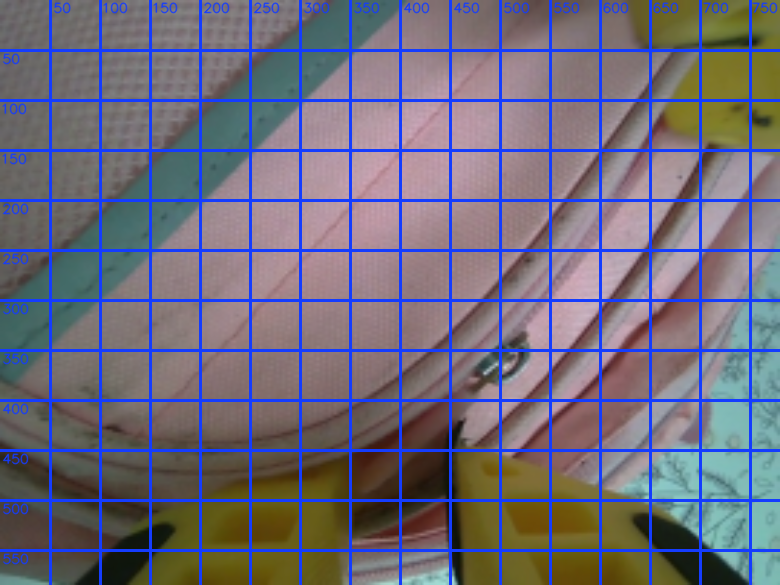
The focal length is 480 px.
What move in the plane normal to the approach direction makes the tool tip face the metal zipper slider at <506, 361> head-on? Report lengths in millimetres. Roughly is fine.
Right by 20 mm and up by 20 mm
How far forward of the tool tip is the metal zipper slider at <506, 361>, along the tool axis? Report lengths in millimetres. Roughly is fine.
7 mm
